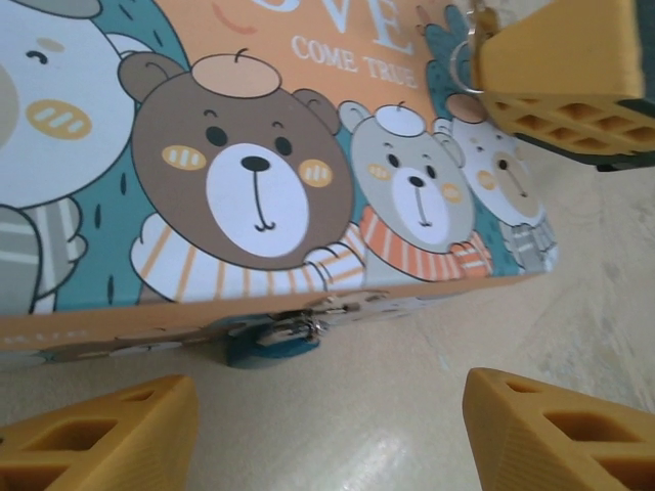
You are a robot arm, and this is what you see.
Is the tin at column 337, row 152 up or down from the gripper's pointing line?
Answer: up
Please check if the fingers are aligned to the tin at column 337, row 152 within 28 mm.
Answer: No
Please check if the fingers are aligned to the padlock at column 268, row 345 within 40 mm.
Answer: Yes
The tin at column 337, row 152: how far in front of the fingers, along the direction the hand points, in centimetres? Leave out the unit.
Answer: 3.1
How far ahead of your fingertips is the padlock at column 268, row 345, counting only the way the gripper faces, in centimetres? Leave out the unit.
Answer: 2.4
